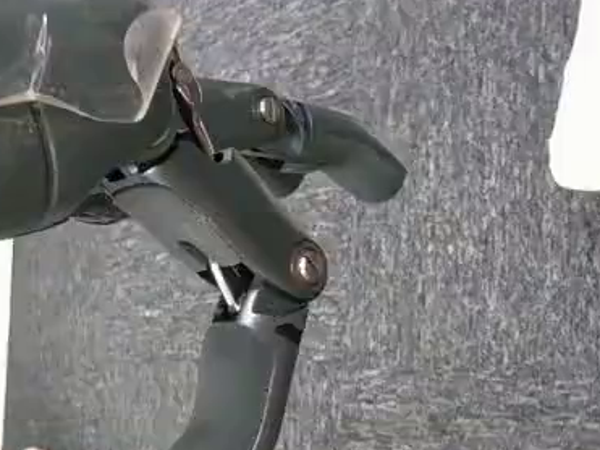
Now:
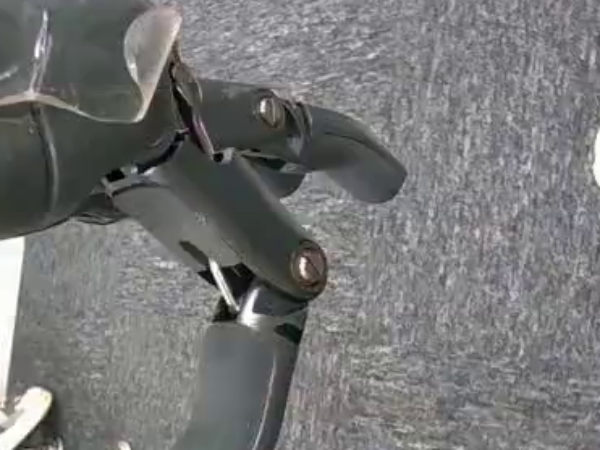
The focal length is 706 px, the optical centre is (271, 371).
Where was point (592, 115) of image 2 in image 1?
[547, 125]
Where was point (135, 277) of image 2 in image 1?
[121, 329]
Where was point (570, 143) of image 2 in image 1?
[529, 154]
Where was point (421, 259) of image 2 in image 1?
[399, 281]
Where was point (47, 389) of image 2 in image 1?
[42, 449]
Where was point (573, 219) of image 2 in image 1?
[540, 226]
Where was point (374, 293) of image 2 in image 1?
[357, 319]
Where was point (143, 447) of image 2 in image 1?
out of view
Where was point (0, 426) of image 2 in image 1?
out of view
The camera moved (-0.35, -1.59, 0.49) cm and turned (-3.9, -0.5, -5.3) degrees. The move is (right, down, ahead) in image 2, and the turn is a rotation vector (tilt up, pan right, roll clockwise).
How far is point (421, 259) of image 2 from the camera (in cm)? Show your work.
Match in image 1: (399, 281)
Lens distortion: small
Corrected for the turn = (399, 281) rotated by (3.9, 0.5, 5.3) degrees = (417, 244)
Parallax in y = 244 - 259 = -15 px
Pixels from centre = 244 - 371 = -127 px
Depth = (focal length * move down - pixels from centre * move ahead) / parallax = (706 * (-1.59) - (-127) * 0.49) / (-15) = (-1122.54 - (-62.23)) / (-15) = -1060.31 / (-15) = 70.7 cm
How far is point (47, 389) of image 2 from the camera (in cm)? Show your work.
Match in image 1: (42, 449)
Lens distortion: small
Corrected for the turn = (42, 449) rotated by (3.9, 0.5, 5.3) degrees = (46, 380)
Parallax in y = 380 - 389 = -9 px, too small to triangulate
Estimated depth ≈ 126.3 cm
